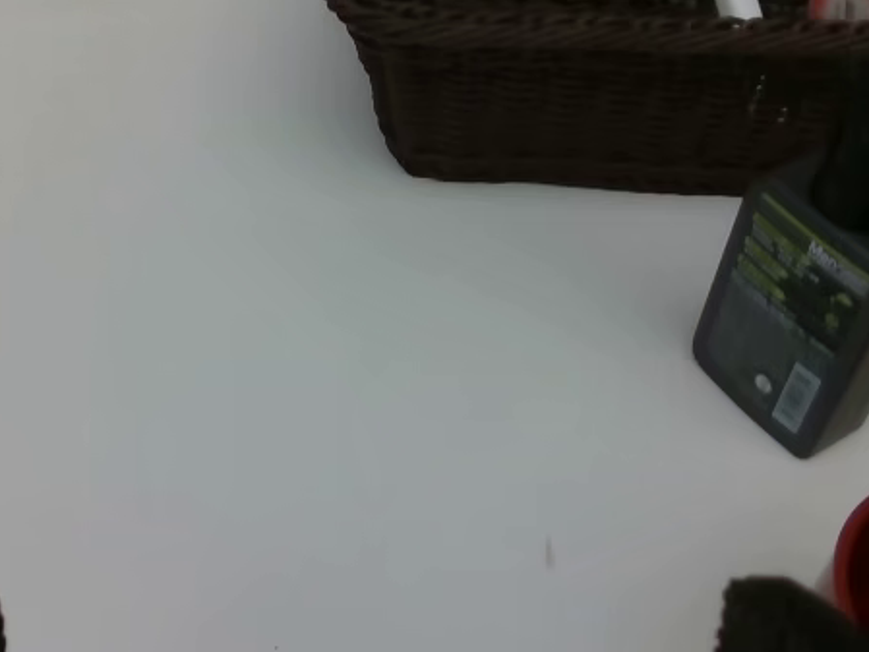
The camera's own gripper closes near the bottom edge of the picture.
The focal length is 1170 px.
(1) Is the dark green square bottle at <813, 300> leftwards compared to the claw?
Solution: No.
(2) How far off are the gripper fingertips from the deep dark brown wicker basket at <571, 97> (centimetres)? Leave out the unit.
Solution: 41.0
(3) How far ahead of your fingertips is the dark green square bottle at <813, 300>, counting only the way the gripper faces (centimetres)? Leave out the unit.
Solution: 27.5
